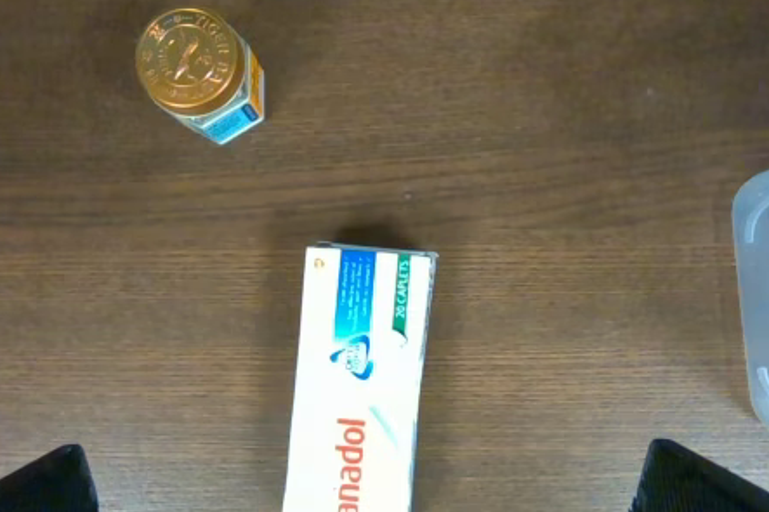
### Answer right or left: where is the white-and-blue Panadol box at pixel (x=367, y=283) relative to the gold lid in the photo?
right

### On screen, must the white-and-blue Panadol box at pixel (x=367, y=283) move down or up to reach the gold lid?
up

